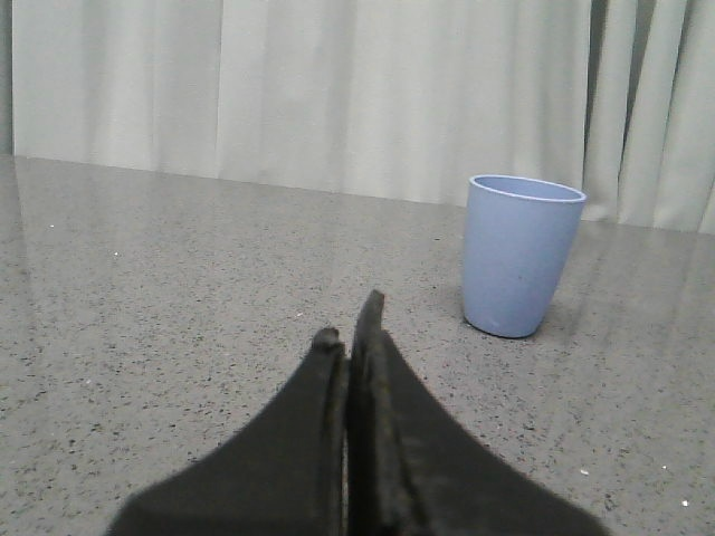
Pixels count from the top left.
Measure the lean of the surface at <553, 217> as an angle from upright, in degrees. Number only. 6
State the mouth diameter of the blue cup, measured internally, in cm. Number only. 7.5
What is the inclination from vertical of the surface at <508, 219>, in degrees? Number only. 6
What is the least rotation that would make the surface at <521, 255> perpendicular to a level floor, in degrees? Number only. 9
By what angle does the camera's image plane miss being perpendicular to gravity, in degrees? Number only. 70
